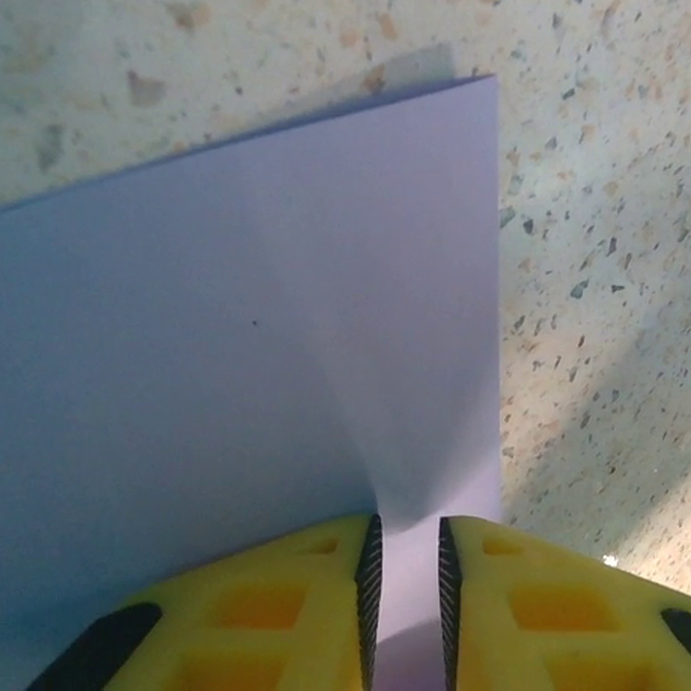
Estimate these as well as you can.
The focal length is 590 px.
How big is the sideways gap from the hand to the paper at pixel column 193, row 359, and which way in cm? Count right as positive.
-2.3
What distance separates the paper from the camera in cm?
6.3
